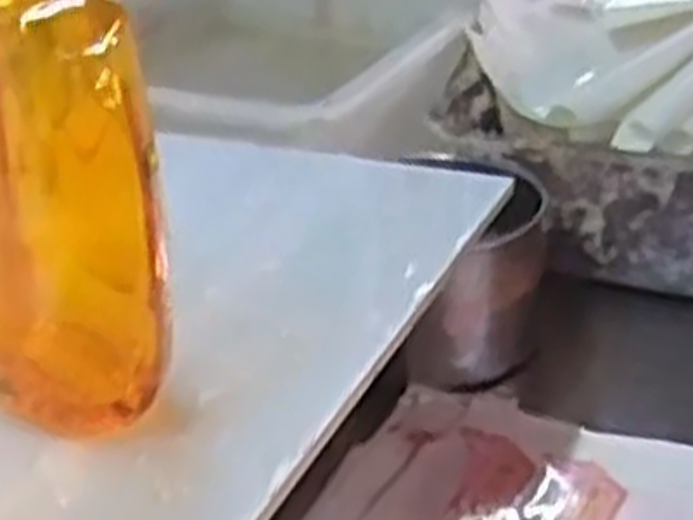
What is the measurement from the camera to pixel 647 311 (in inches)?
31.34

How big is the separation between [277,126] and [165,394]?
0.959 feet

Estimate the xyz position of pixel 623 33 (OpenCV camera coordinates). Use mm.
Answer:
(193, -158, 906)

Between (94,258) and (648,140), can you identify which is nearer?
(94,258)

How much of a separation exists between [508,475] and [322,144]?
0.207 metres

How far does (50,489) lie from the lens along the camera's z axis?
43.5 cm

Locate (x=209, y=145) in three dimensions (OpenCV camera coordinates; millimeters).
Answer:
(-75, -63, 713)

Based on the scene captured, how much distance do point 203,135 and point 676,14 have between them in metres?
0.354

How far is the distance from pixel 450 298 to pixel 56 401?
0.926 feet

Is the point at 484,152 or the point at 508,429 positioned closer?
the point at 508,429

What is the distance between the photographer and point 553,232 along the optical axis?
31.83 inches

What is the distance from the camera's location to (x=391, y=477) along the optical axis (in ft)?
2.106

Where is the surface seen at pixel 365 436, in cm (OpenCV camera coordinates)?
(1.0, 9.3, 69.2)

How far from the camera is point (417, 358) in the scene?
0.705 metres

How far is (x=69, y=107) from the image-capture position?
46.6cm

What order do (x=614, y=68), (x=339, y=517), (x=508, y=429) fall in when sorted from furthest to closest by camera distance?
(x=614, y=68) → (x=508, y=429) → (x=339, y=517)

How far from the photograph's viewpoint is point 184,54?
1.338 meters

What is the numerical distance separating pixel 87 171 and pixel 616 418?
332mm

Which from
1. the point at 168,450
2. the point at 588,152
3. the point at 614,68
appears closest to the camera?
the point at 168,450

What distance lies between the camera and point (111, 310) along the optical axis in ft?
1.632

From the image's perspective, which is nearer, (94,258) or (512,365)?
(94,258)

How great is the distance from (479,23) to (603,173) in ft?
0.695

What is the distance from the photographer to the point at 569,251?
2.631 ft
